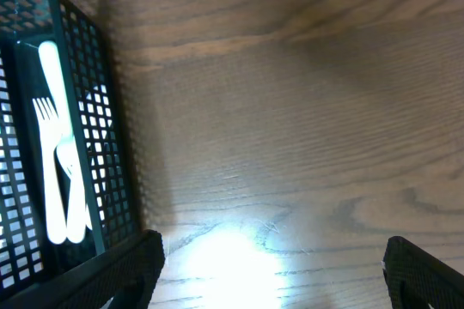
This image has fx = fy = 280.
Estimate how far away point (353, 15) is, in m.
0.297
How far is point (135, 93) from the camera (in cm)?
30.8
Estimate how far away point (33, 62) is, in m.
0.301
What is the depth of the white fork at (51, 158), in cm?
30.3
